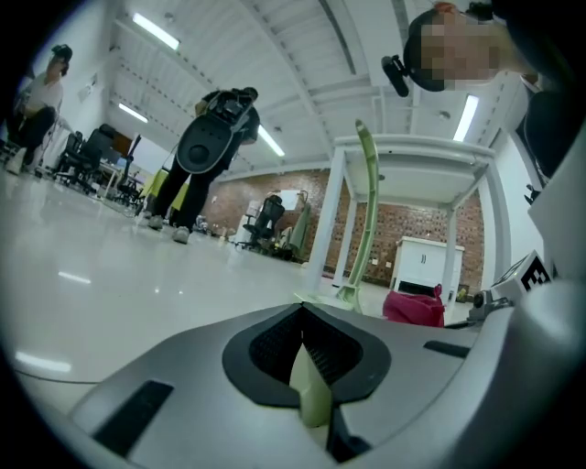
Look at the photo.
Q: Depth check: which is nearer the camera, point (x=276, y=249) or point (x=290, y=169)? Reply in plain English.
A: Comparing point (x=276, y=249) and point (x=290, y=169), the smaller distance from the camera belongs to point (x=276, y=249).
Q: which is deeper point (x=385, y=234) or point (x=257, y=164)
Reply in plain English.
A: Of the two, point (x=385, y=234) and point (x=257, y=164), the farther is point (x=257, y=164).
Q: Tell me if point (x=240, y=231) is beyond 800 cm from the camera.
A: No
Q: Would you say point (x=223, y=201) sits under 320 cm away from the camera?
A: No
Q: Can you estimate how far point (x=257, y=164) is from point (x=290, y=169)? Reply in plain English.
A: Point (x=290, y=169) and point (x=257, y=164) are 164 cm apart.
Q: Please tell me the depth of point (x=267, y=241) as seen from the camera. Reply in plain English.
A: Point (x=267, y=241) sits 286 cm from the camera.
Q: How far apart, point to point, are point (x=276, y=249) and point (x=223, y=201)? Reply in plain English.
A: The vector from point (x=276, y=249) to point (x=223, y=201) has a length of 395 cm.
